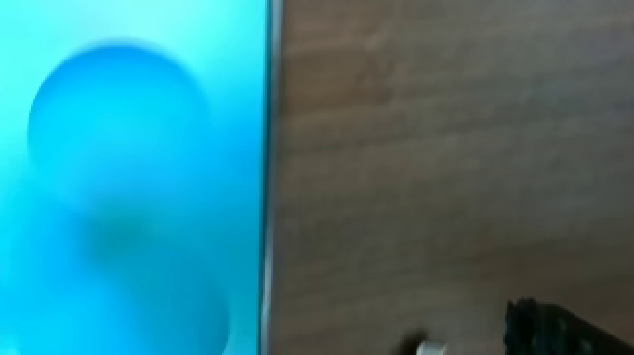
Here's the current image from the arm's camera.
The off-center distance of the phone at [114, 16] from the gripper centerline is 0.9 in to the left.
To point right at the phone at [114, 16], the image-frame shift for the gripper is up.
